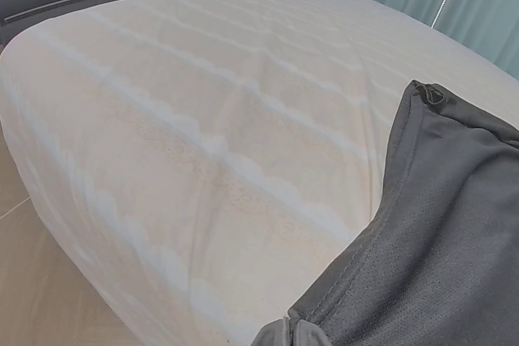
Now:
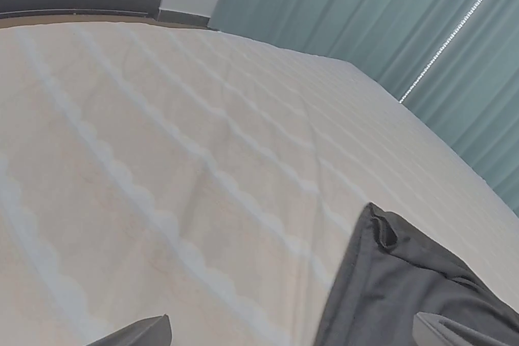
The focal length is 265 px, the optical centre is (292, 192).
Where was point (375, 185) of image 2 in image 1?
[416, 73]
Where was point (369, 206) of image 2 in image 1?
[413, 82]
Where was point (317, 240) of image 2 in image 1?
[372, 99]
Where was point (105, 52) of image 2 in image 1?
[158, 10]
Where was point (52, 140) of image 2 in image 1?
[142, 55]
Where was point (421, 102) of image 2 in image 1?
[452, 25]
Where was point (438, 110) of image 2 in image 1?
[472, 29]
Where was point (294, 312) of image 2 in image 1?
[363, 135]
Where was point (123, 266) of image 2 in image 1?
[220, 107]
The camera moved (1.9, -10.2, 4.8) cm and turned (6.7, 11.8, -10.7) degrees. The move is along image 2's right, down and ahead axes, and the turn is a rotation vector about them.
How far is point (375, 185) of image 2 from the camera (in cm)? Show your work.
Match in image 1: (416, 73)
Lens distortion: too large to triangulate
Depth ≈ 39.1 cm
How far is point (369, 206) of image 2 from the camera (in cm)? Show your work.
Match in image 1: (413, 82)
Lens distortion: too large to triangulate
Depth ≈ 33.5 cm
